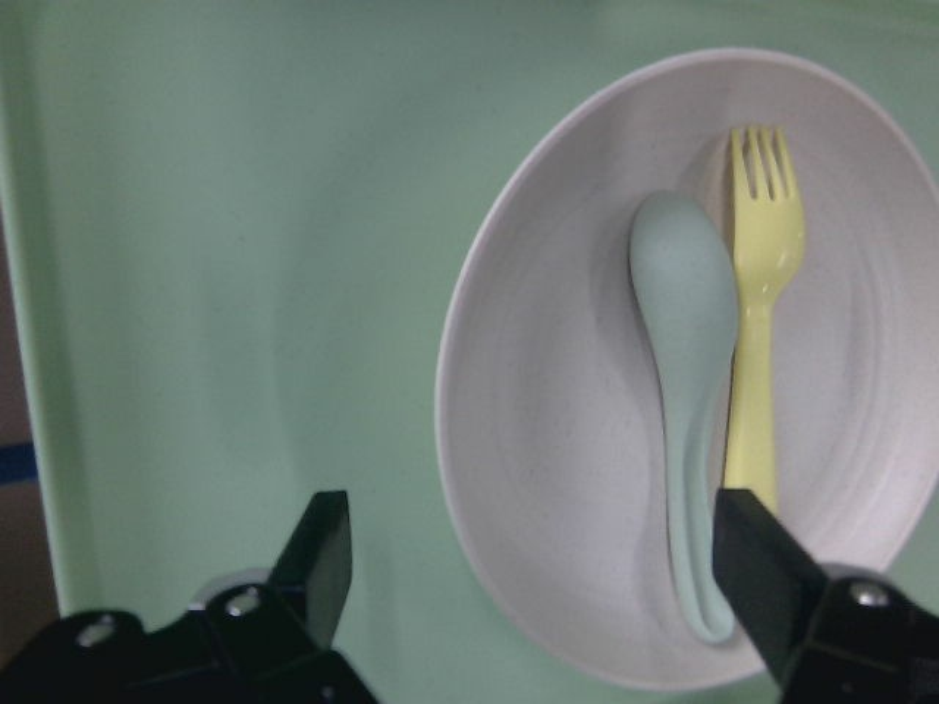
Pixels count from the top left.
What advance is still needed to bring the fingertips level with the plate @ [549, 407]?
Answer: 2 inches.
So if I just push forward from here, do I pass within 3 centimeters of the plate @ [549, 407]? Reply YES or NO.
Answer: YES.
